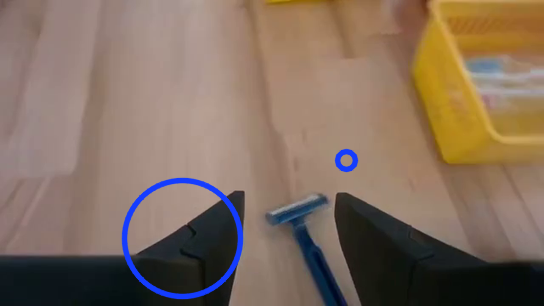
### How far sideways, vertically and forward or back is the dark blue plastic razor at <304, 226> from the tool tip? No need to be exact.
Right: 0.01 meters / down: 0.05 meters / forward: 0.05 meters.

